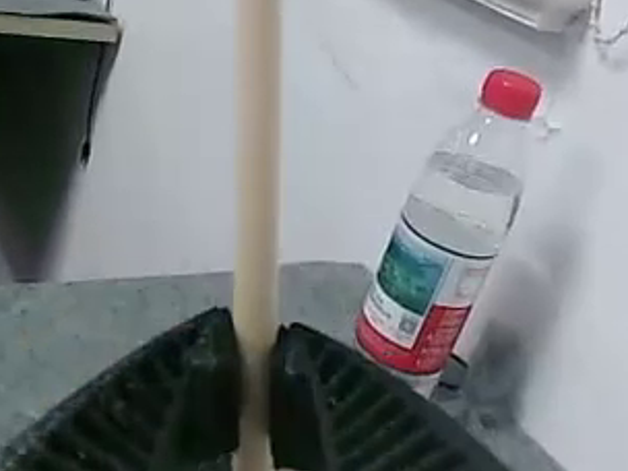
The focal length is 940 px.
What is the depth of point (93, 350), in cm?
55.3
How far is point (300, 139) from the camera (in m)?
0.774
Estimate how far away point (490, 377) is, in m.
0.613
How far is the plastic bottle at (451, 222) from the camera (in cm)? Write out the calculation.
Physical span ≈ 5.8 cm
Opposite edges: (407, 202), (501, 246)
Span in the image = √((501 - 407)² + (246 - 202)²) = 104 px
Depth = focal length × physical span / span in the image = 940 × 5.8 / 104 = 52.4 cm
